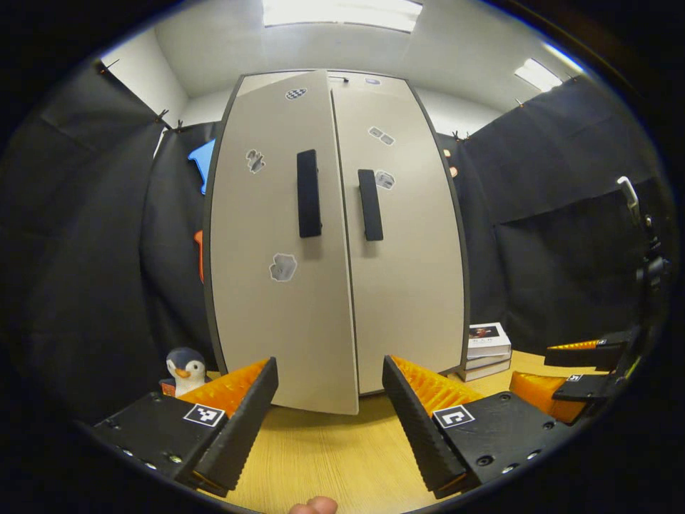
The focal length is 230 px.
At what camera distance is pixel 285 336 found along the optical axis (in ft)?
1.045

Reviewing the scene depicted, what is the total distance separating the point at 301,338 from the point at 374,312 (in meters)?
0.126

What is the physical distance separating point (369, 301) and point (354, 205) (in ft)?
0.574

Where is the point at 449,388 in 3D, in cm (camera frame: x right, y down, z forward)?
(5.8, 7.9, 9.3)

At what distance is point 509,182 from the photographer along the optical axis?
0.889 meters

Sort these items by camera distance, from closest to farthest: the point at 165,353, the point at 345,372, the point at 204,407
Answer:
the point at 204,407
the point at 345,372
the point at 165,353

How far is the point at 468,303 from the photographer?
1.464 feet

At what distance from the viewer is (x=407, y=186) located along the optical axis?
1.349 feet

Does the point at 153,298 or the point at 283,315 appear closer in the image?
the point at 283,315

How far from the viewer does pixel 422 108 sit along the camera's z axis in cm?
47.6

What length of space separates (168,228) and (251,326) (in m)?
0.771

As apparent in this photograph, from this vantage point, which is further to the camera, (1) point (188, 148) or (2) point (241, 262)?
(1) point (188, 148)

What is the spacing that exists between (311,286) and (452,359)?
369mm

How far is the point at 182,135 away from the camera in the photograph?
856 millimetres

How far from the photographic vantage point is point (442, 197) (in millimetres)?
443

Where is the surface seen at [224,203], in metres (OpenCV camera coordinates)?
(-0.212, -0.109, 0.361)

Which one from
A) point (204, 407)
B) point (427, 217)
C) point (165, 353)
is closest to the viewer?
point (204, 407)

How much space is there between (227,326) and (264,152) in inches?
14.02

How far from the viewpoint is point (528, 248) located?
84.8cm

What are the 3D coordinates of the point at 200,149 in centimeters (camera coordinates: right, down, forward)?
(-72.2, -62.6, 87.6)

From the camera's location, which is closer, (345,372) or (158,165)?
(345,372)

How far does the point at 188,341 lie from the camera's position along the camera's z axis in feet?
2.325

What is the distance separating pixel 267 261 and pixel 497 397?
331 millimetres
